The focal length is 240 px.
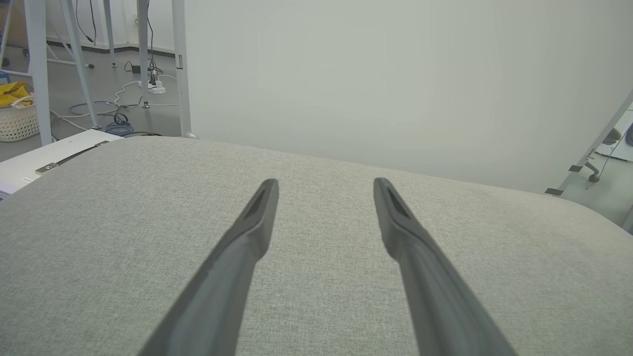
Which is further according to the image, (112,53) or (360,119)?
(112,53)

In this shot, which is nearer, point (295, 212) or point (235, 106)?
point (295, 212)

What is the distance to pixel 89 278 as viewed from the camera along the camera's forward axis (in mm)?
196

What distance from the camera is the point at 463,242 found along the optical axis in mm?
310

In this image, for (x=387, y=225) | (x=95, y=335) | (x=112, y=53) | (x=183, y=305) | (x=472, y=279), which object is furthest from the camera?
(x=112, y=53)

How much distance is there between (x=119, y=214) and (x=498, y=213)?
1.767 feet

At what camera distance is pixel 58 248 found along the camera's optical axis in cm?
21.4

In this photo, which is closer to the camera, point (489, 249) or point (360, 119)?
point (489, 249)

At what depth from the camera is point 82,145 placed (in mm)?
686

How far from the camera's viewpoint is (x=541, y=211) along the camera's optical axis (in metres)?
0.445

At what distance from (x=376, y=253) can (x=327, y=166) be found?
0.199 m

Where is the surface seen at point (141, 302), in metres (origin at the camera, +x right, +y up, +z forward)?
(-0.141, -0.108, 0.189)

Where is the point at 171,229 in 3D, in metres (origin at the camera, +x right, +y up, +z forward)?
(-0.152, -0.064, 0.252)

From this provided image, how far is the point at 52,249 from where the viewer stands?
0.211m

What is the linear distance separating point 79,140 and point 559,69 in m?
1.343

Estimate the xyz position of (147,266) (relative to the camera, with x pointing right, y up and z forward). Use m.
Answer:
(-0.153, -0.088, 0.214)

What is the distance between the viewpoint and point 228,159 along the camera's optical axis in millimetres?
394

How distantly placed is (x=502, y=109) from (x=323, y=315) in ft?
2.333

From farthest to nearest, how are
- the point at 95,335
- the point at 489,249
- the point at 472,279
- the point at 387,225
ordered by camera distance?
the point at 489,249
the point at 472,279
the point at 95,335
the point at 387,225

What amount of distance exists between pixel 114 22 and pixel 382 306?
3.385 meters

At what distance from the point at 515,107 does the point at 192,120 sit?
889 millimetres

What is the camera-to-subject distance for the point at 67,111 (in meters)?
1.210

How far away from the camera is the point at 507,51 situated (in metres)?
0.562
